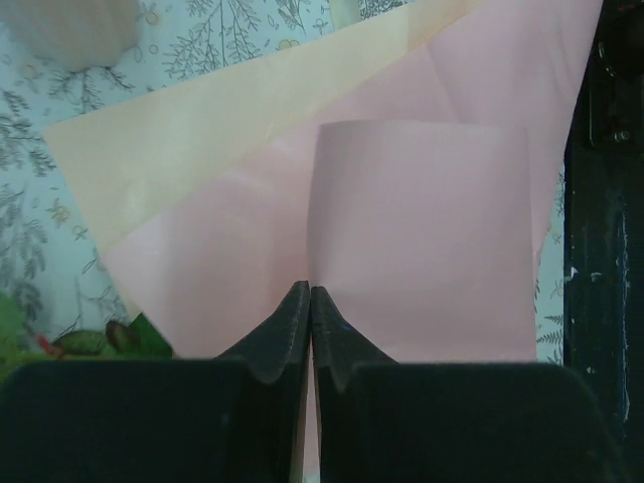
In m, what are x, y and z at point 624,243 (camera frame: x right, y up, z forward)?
(0.315, 0.002, 0.396)

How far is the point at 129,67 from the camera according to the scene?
0.898 ft

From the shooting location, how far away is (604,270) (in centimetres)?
39.0

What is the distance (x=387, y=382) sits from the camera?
0.033 metres

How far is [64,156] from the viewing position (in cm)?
26.1

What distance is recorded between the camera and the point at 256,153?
0.866 feet

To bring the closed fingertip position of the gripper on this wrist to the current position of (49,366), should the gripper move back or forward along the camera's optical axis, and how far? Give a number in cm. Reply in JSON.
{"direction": "back", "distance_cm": 11.5}

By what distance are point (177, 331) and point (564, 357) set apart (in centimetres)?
35.4

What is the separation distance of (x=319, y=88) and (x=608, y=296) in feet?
1.142

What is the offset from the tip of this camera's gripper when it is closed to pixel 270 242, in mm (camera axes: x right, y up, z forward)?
(-27, 20, 111)

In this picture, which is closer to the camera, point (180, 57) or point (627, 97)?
point (180, 57)

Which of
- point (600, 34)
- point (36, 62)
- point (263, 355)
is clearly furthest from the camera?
point (600, 34)

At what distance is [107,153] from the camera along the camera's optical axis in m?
0.269

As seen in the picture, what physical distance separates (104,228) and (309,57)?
0.656ft

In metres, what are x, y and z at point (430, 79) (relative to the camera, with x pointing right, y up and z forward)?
(0.087, 0.124, 0.295)

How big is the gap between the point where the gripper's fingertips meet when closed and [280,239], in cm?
11.7

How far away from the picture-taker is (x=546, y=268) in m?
0.368

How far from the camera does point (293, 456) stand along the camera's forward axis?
2.78 inches

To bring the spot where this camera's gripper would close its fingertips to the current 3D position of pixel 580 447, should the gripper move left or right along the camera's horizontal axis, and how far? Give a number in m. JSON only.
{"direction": "right", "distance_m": 0.022}

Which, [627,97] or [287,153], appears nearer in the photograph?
[287,153]

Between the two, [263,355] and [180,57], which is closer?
[263,355]

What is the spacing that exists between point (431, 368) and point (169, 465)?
0.022 metres

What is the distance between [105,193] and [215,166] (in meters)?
0.077

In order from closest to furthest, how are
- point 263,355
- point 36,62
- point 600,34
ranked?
point 263,355
point 36,62
point 600,34

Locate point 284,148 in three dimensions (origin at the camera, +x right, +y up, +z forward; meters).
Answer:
(-0.020, 0.066, 0.271)

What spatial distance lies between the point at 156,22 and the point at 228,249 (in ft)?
0.574

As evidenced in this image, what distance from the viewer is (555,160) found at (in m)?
0.343
